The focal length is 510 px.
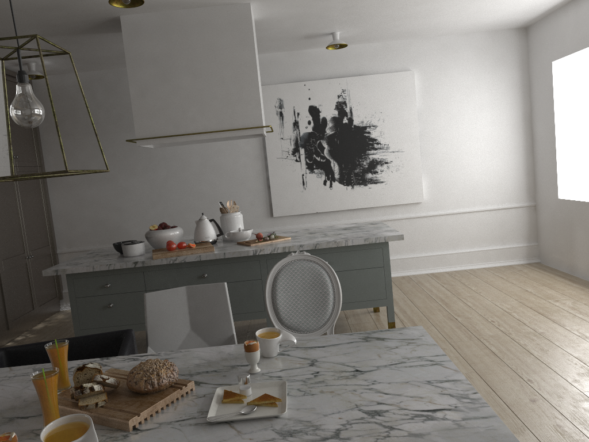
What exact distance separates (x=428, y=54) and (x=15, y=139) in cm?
404

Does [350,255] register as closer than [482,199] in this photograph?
Yes

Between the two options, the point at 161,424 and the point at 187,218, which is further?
the point at 187,218

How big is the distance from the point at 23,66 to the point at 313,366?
4322 millimetres

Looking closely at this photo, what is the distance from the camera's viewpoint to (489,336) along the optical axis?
333cm

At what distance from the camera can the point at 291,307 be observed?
2348mm

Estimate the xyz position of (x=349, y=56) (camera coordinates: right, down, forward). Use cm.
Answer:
(55, -165, 510)

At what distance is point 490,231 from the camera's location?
529cm

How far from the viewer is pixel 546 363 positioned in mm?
2847

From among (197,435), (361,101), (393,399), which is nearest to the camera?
(197,435)

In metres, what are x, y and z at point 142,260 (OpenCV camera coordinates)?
(-0.99, 0.26, 3.31)

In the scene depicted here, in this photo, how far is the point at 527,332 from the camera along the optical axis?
132 inches

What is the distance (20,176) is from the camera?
1.31 meters

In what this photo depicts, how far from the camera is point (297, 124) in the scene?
16.8 feet

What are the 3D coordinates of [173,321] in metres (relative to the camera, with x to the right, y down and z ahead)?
(-0.54, 0.45, 2.27)

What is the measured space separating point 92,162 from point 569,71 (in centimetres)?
467

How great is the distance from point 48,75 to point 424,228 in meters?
4.09

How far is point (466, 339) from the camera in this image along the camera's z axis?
3.32 meters

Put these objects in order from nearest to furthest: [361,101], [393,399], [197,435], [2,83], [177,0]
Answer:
[197,435]
[393,399]
[2,83]
[177,0]
[361,101]

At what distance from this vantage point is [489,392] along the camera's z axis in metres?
2.58

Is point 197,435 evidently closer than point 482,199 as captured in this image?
Yes

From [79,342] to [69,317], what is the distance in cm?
306

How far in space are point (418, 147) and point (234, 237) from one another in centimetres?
238
